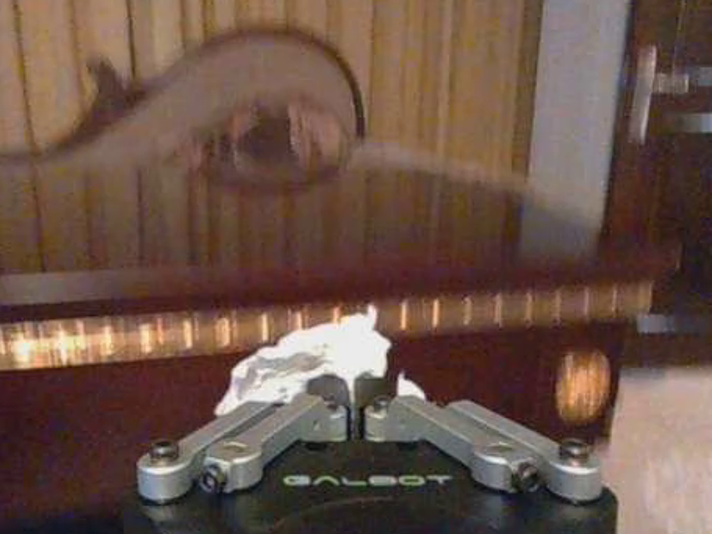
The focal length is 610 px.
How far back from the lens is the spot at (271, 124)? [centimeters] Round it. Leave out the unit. 165
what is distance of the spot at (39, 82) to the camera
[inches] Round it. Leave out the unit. 85
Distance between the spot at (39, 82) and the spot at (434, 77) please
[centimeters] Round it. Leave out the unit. 157
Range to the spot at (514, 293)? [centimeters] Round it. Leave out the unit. 40
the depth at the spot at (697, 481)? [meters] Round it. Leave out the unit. 1.53
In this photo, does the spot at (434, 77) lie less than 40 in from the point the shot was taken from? nope
